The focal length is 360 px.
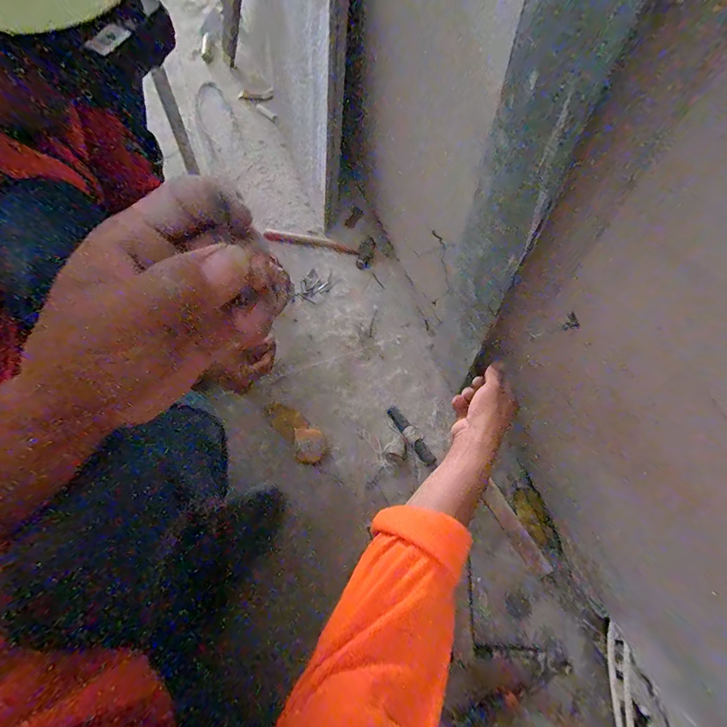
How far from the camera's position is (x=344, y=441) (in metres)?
0.712

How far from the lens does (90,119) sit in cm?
29.5

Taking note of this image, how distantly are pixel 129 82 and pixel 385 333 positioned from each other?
1.907 ft

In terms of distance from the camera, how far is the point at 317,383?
761mm

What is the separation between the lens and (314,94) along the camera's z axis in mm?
767

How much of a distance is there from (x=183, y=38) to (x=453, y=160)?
180.9cm

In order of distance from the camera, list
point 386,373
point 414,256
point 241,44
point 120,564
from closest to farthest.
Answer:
1. point 120,564
2. point 386,373
3. point 414,256
4. point 241,44

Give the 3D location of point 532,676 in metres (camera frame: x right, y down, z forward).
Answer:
(0.255, 0.475, 0.538)

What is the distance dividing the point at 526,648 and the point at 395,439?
38.0 cm

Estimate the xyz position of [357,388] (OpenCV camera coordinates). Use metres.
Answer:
(-0.014, 0.053, 0.757)

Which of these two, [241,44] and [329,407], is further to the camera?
[241,44]

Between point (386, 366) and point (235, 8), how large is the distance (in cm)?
145.2

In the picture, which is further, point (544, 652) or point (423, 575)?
point (544, 652)

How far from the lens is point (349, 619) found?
12.68 inches

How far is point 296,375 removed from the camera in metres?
0.766

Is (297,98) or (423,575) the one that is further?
(297,98)

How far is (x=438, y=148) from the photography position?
82.9 cm

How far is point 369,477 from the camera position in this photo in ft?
2.218

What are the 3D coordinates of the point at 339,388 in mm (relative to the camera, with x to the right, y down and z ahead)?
(-51, 53, 758)

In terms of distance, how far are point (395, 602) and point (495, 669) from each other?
380mm

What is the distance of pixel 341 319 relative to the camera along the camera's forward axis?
828 mm

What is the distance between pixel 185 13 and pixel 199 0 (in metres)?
0.202

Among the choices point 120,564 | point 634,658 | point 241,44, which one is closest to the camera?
point 120,564
